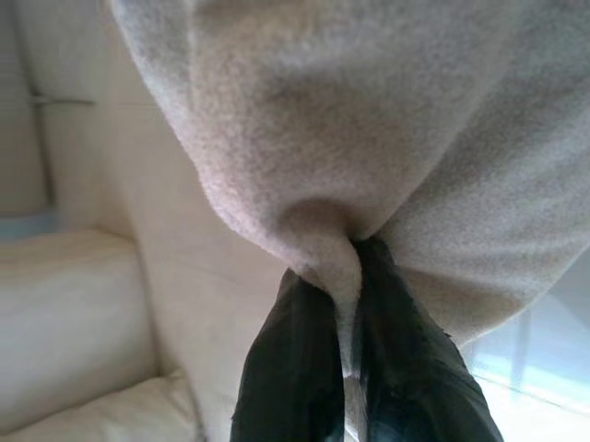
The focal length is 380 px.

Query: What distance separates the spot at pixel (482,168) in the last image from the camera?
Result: ~7.6 cm
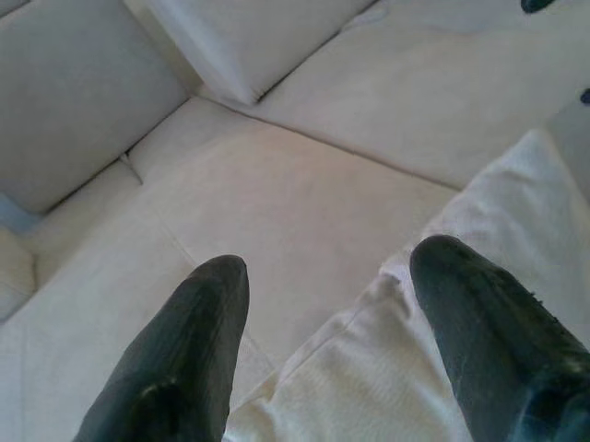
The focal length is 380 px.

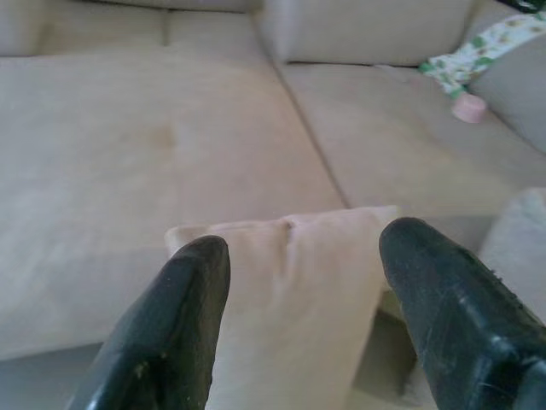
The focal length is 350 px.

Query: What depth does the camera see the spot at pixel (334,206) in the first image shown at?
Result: ~6.4 cm
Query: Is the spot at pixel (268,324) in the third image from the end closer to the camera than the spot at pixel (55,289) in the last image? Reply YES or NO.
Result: YES
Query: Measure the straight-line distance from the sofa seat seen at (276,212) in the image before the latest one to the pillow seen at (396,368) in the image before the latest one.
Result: ~35.9 cm
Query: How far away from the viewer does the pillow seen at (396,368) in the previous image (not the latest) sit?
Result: ~20.1 cm
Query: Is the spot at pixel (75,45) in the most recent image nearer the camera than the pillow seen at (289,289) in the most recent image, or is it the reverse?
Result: The pillow seen at (289,289) in the most recent image
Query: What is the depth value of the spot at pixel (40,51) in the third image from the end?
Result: ~82.4 cm
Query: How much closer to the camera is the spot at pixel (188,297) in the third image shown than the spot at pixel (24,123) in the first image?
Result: 81.8 cm
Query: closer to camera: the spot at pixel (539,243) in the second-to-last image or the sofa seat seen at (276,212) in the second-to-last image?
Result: The spot at pixel (539,243) in the second-to-last image
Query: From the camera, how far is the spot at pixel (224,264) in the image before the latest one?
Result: ~9.2 cm
